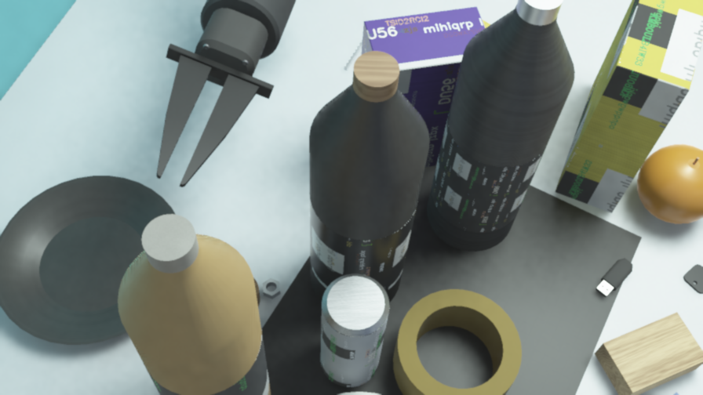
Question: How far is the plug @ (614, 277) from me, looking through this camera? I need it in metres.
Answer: approximately 0.802 m

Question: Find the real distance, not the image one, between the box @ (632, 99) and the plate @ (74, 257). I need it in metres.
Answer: approximately 0.535 m

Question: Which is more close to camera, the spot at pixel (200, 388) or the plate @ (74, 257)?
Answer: the spot at pixel (200, 388)

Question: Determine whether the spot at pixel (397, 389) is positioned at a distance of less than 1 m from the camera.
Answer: yes

